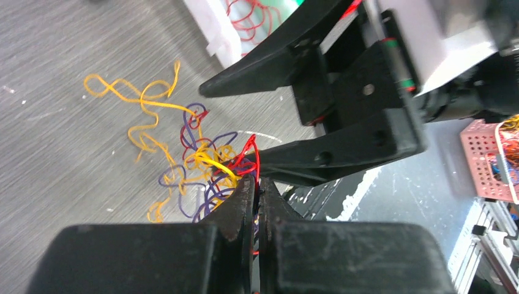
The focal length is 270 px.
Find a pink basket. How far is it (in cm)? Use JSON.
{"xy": [480, 135], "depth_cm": 65.2}
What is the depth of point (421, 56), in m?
0.126
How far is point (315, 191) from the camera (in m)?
0.465
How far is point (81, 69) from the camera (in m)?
0.311
